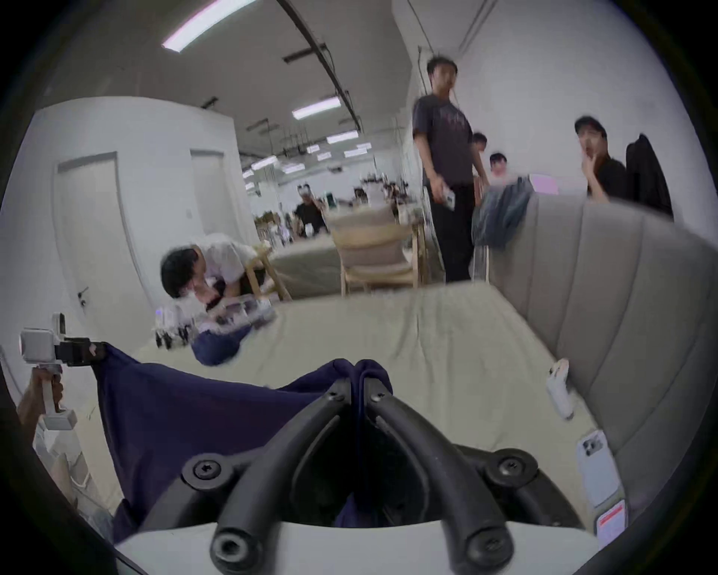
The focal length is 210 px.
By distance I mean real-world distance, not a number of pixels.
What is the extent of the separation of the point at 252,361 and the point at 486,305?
2.662 feet

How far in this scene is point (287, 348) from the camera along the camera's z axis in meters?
0.66

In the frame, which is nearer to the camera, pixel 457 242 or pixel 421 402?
pixel 421 402

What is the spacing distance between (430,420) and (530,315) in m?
0.42

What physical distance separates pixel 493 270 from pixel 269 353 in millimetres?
871

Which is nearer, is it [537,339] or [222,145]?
[537,339]

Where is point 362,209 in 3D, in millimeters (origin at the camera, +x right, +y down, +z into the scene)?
(19, -412, 1068)

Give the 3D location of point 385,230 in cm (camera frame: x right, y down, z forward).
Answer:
(13.7, -30.2, 107.6)

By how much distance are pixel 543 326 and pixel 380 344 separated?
1.536 feet

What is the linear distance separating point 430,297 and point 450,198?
672 millimetres

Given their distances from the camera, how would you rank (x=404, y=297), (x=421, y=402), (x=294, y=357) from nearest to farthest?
(x=421, y=402) < (x=294, y=357) < (x=404, y=297)

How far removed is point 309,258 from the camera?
198.1 cm

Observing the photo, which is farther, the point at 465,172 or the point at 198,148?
the point at 198,148

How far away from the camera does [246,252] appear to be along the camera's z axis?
3.985 feet

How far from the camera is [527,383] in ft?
1.13

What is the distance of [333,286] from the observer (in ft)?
6.85

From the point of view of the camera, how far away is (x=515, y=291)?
1.853 feet

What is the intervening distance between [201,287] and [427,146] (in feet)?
5.10

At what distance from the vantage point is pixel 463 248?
127.7 centimetres

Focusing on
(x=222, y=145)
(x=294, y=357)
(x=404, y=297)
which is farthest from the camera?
(x=222, y=145)

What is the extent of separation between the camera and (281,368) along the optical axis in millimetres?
571

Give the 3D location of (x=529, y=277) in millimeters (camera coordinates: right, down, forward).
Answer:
(479, -30, 473)

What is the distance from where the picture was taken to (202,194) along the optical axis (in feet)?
7.68
